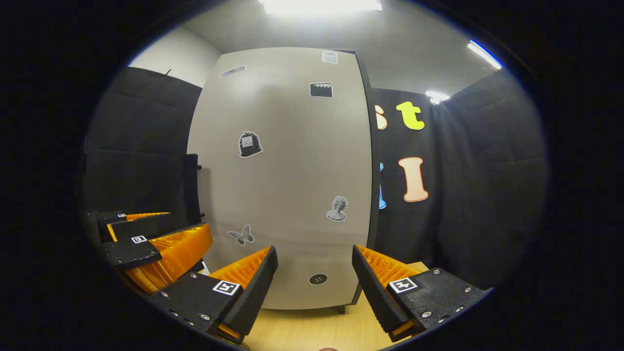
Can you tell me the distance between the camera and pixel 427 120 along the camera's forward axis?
833 millimetres

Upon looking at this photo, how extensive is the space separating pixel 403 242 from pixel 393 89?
1284 millimetres

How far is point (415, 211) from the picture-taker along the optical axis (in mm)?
738

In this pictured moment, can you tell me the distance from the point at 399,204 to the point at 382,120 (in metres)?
0.642

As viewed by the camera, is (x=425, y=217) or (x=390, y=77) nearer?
(x=425, y=217)

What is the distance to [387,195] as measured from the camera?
31.42 inches

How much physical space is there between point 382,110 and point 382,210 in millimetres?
793

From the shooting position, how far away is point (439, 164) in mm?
750

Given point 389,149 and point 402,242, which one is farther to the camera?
point 389,149

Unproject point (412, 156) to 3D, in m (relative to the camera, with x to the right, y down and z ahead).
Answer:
(0.623, -0.163, 0.820)

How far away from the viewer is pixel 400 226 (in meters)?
0.739

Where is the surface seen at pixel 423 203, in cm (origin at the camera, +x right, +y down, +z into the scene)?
(65.5, 16.0, 73.5)

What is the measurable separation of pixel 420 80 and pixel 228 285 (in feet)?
5.821

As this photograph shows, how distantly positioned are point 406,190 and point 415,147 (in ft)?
1.090

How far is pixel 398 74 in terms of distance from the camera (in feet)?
3.159

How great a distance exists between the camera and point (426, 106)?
33.49 inches

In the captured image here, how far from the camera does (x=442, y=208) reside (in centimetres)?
67.6

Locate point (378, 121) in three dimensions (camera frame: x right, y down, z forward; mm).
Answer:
(452, -453, 931)

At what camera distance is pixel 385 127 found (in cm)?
91.0

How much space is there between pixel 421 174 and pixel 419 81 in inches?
42.17
